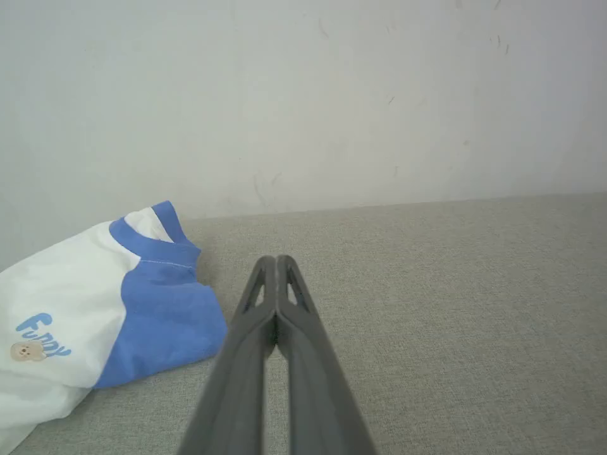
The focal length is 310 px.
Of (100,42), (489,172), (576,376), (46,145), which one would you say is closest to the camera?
(576,376)

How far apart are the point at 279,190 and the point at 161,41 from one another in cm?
30.4

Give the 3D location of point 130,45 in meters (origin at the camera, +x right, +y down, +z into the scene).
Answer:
(-0.257, -0.271, 0.448)

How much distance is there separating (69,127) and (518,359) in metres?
0.680

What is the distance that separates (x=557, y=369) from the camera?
0.763 ft

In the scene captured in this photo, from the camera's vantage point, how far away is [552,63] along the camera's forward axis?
1.719ft

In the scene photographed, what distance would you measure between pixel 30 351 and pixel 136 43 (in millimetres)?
439

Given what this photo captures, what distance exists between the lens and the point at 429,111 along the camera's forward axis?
1.805 feet

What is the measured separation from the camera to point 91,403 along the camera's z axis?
22.2cm

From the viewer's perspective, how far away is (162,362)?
23.3 centimetres

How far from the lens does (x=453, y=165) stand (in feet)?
2.008

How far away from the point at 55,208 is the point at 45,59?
275 mm

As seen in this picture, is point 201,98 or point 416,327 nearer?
point 416,327

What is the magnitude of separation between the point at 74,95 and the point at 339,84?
0.427m

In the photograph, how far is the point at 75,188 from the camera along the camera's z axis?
0.560 m

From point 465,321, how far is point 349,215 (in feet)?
0.693

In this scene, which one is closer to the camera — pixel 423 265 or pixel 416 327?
pixel 416 327

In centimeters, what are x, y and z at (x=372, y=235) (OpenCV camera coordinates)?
(8.6, 1.0, 39.3)

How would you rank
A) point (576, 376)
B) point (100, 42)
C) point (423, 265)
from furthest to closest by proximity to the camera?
1. point (100, 42)
2. point (423, 265)
3. point (576, 376)

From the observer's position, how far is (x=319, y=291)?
310 mm

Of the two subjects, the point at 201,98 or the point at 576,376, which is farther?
the point at 201,98

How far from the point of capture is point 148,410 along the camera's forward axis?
0.217 metres

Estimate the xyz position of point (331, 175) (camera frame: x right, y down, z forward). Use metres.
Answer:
(0.051, -0.099, 0.599)
